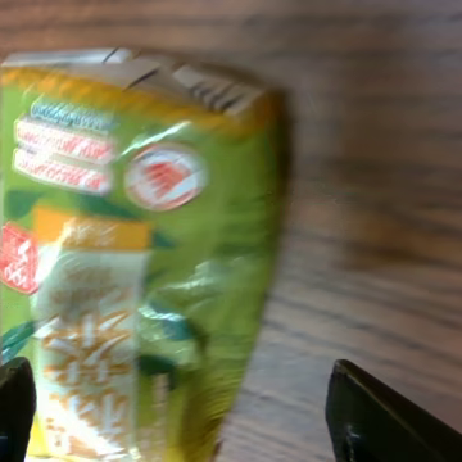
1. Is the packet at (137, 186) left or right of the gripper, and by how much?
Left: 8 mm.
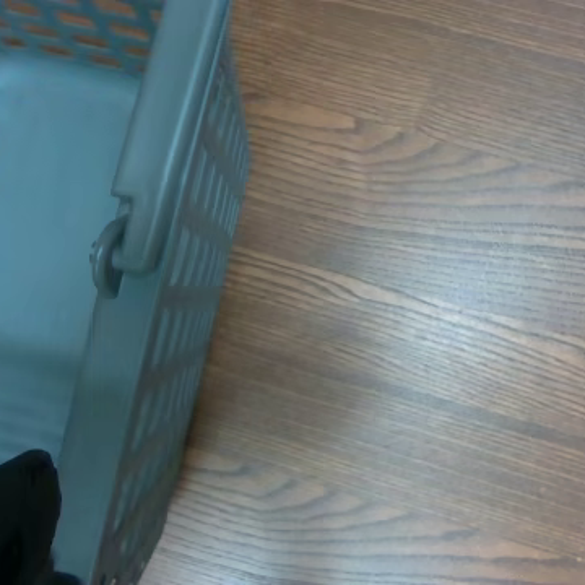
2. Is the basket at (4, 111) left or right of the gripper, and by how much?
Left: 257 mm.
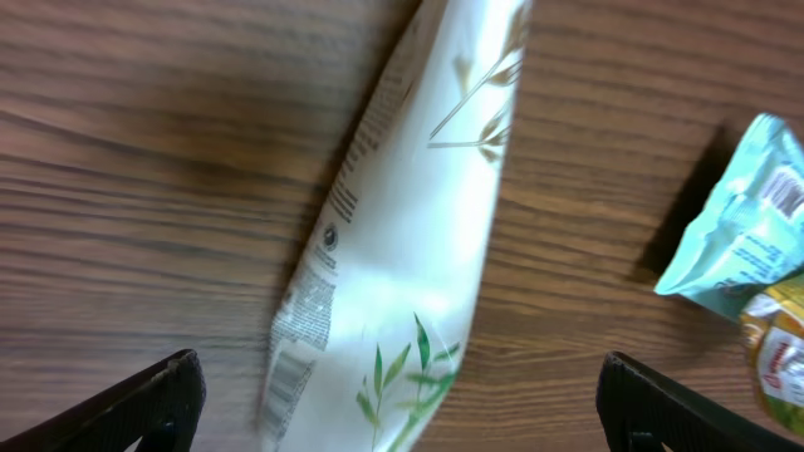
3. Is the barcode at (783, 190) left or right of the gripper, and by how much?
Right: 170 mm.
